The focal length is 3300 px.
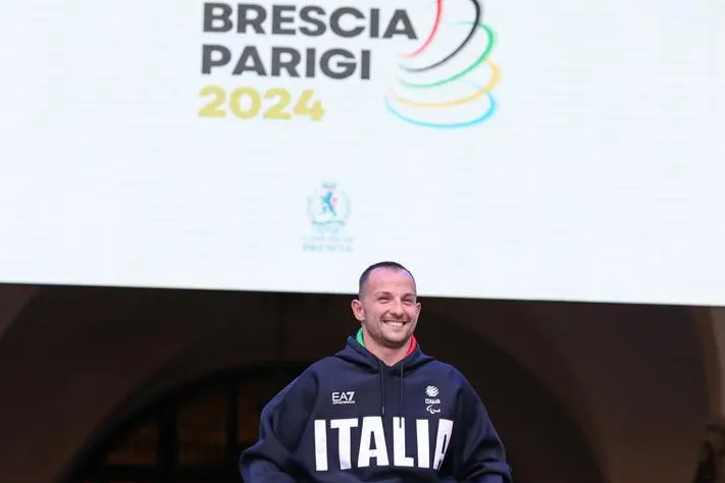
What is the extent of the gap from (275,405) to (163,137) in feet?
20.1

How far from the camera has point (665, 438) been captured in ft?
62.1

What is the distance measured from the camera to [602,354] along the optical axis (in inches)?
762

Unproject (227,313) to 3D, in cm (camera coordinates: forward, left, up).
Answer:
(1956, 80, -43)

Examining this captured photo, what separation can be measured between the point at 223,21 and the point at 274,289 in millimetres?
1415

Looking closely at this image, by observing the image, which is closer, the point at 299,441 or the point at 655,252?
the point at 299,441

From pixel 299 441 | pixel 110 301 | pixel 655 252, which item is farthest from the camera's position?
pixel 110 301

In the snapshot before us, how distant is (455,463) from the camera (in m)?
8.80

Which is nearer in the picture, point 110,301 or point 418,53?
point 418,53

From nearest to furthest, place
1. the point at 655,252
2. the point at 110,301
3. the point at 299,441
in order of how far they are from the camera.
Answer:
the point at 299,441
the point at 655,252
the point at 110,301

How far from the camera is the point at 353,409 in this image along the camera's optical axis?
873 cm

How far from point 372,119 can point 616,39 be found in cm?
118

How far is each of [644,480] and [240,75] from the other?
5.13 metres

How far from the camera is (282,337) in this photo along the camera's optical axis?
19.7 meters

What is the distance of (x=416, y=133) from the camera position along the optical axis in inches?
587

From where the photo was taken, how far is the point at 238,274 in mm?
14590

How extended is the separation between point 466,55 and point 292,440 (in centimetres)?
664

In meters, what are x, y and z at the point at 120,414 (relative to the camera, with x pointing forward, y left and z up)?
(19.96, 1.46, -1.05)

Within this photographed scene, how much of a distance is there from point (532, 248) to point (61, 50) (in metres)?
2.30

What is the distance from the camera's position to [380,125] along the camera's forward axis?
14.9 metres

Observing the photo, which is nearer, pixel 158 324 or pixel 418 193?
pixel 418 193

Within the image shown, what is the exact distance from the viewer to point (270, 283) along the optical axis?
47.6 ft

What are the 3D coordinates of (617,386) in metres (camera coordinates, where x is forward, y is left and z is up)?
(19.29, -1.49, -0.85)
